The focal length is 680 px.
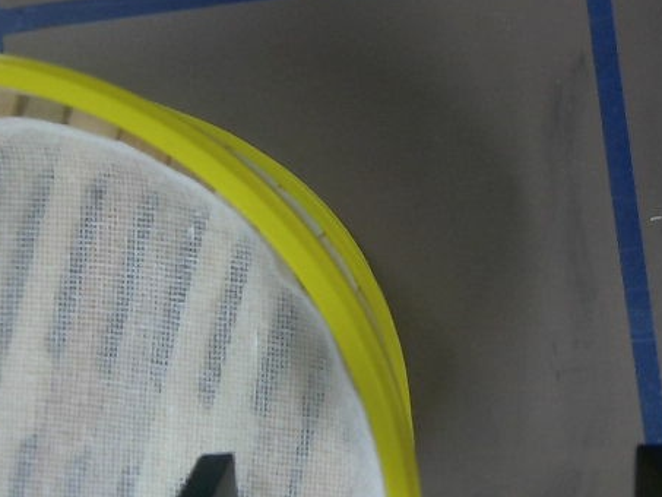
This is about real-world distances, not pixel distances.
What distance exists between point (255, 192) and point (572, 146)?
15.9 cm

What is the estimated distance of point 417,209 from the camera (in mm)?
266

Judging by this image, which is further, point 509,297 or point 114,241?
point 509,297

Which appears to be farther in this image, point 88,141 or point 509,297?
point 509,297

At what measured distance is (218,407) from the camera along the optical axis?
0.189m

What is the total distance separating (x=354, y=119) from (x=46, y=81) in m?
0.131

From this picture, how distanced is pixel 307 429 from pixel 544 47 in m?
0.174

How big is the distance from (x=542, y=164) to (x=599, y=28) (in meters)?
0.059

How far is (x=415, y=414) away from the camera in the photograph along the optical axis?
0.890 feet

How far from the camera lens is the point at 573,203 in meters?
0.262

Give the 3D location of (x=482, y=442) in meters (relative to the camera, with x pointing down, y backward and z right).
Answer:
(0.077, -0.270, 0.061)

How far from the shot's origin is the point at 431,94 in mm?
263

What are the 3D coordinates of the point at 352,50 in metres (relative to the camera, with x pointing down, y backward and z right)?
(-0.078, -0.264, 0.009)

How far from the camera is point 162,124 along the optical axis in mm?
154

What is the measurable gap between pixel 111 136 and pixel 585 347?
19.3 cm

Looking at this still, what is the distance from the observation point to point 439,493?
0.894 feet

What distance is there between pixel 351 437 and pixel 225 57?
0.521ft

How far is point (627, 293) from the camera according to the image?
26.3 cm

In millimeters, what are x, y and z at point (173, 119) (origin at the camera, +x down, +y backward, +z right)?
(-30, -157, -36)

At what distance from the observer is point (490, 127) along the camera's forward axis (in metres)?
0.263
